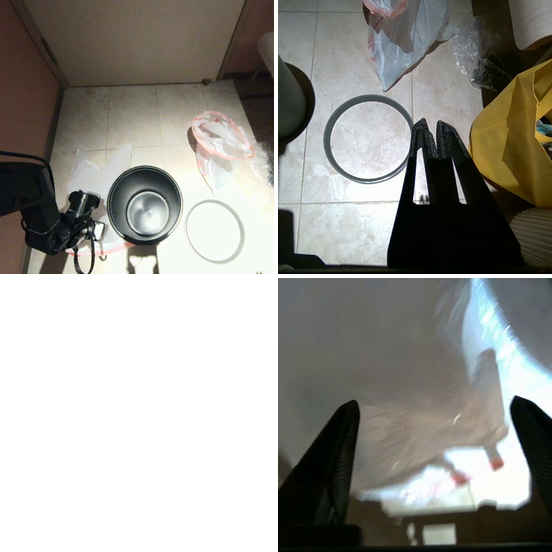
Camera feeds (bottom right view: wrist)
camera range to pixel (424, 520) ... 21.2 inches.
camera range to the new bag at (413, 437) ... 17.2 inches.
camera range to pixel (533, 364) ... 13.9 inches.
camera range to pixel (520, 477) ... 17.6 inches.
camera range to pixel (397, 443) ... 17.5 inches.
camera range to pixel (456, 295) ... 12.4 inches.
